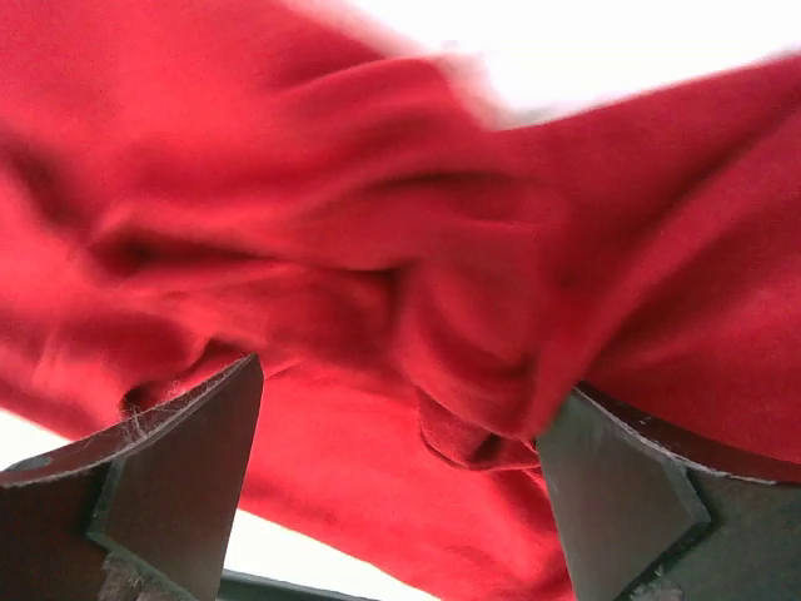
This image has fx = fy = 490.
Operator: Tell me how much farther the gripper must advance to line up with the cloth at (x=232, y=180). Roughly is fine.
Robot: That'd be 4 cm.
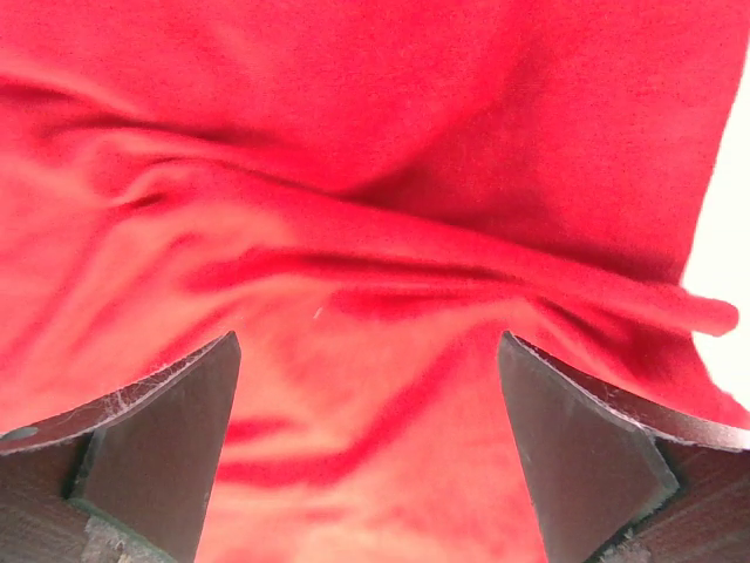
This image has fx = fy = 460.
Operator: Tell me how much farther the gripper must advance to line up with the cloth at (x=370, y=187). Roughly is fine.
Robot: That'd be 7 cm.
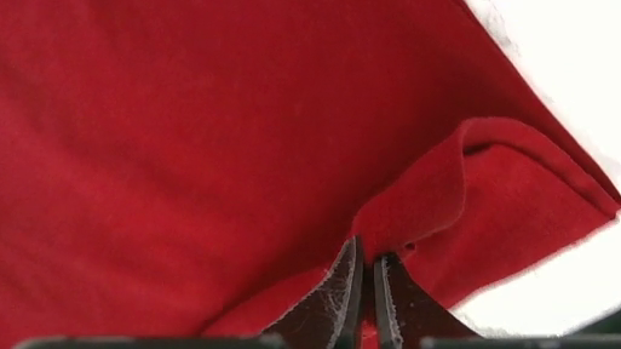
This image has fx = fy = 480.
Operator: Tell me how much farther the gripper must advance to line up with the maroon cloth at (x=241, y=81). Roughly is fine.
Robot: That'd be 9 cm.
